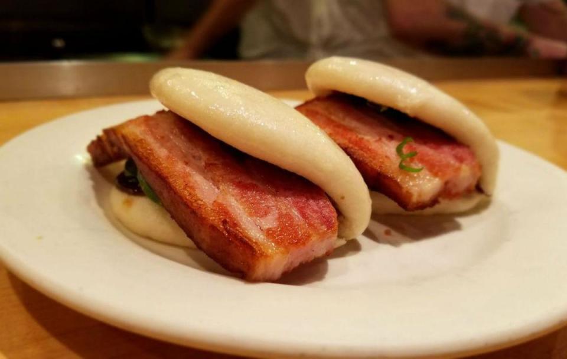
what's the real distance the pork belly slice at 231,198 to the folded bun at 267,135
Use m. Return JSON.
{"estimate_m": 0.025}
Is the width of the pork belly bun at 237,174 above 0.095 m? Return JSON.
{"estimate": false}
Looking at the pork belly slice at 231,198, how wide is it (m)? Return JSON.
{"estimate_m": 0.036}
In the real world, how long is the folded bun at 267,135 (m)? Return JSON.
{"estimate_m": 0.087}
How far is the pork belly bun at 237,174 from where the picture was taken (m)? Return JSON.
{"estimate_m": 0.290}
